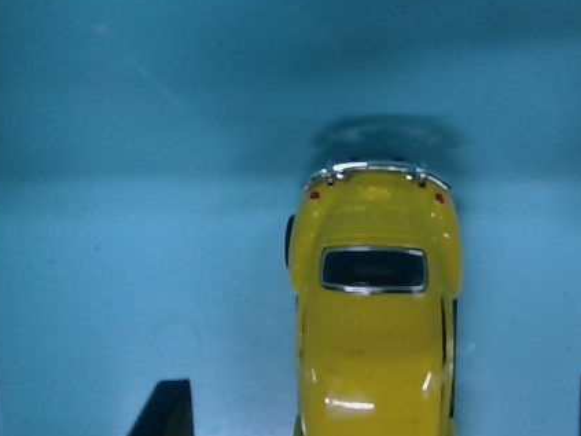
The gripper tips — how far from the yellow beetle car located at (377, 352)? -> About 1 centimetre.
